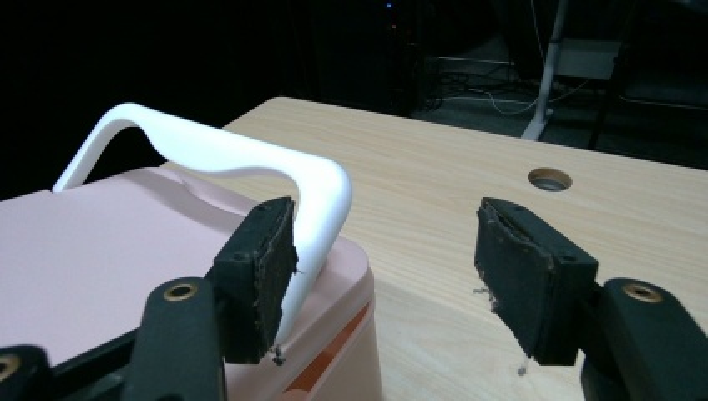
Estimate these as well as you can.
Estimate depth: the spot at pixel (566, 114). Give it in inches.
Approx. 67.6 inches.
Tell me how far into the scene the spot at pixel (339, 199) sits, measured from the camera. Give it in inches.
Approx. 6.1 inches.
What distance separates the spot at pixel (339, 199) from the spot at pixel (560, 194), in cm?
Approx. 36.8 centimeters.
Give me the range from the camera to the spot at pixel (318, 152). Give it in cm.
Approx. 56.1 centimeters.
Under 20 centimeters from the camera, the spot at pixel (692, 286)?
No.
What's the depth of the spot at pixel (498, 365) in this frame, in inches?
Approx. 11.2 inches.
